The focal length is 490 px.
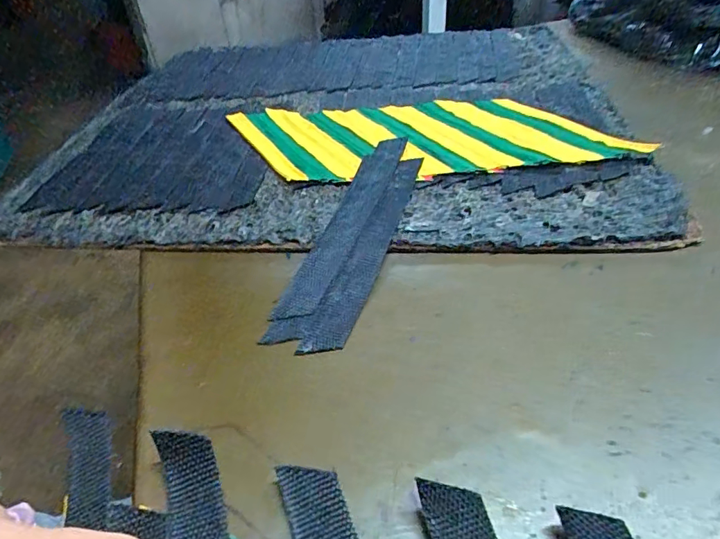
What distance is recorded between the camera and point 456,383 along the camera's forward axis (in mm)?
261

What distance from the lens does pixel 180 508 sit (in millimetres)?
216

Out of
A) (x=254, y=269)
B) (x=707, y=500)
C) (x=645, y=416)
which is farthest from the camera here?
(x=254, y=269)

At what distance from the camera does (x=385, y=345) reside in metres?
0.287

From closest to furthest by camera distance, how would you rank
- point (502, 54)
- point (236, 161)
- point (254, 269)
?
point (254, 269)
point (236, 161)
point (502, 54)

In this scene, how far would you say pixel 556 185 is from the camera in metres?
0.384

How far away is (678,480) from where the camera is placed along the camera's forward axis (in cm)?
21.8

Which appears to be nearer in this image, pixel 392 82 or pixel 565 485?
pixel 565 485

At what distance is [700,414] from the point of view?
0.241 metres

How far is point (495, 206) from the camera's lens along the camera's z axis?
0.375 meters

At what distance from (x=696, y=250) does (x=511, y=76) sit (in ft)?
1.111

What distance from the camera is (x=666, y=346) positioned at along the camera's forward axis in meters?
0.273

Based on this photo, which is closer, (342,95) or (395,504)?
(395,504)

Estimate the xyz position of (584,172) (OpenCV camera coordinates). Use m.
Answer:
(0.183, -0.079, 0.397)

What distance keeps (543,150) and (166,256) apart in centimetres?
32.8

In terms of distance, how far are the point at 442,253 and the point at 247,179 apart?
0.194 m

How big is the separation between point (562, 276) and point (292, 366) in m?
0.187

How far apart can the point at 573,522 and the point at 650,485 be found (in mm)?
46

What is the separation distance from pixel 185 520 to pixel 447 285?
19.9 centimetres

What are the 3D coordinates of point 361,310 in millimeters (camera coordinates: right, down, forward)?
(1, 27, 314)

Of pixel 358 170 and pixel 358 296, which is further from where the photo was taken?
pixel 358 170

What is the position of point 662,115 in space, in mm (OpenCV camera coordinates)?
(395, -202, 634)

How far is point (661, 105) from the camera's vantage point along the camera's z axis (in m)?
0.628
